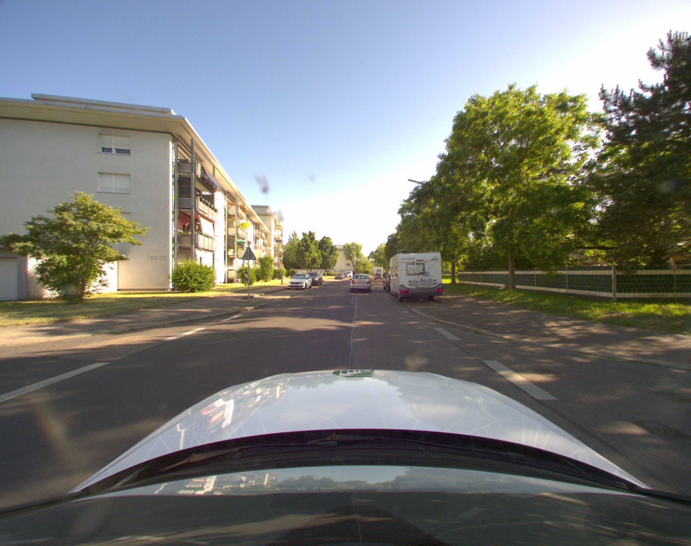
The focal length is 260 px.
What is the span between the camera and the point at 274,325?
25.0ft

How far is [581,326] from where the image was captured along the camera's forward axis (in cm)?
692

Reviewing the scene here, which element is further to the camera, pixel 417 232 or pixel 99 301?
pixel 417 232

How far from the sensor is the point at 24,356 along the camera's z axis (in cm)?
502

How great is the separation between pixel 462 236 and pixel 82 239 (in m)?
20.1

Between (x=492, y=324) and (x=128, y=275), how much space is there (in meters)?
23.1

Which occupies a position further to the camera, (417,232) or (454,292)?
(417,232)

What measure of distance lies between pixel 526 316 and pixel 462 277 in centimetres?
2153

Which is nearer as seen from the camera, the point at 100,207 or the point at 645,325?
the point at 645,325

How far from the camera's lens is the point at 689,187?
6.61 m

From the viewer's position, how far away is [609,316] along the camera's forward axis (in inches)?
293

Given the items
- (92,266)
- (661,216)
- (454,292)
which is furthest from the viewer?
(454,292)

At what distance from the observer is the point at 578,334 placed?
246 inches

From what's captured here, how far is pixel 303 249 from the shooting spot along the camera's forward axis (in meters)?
51.4

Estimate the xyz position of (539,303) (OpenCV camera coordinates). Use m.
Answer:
(7.36, 1.24, 10.06)

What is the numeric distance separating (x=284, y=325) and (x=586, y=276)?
14.9 meters

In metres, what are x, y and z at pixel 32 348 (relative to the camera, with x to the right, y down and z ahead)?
(-6.74, 1.61, 5.49)

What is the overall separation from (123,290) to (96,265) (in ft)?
29.2

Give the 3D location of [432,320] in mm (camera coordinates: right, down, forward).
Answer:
(2767, 1623, 8730)

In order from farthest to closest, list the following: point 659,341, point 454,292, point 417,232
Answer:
1. point 417,232
2. point 454,292
3. point 659,341

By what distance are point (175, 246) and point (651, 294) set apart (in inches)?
1100

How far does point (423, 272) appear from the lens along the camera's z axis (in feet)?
43.4

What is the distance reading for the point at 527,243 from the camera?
11.3 metres
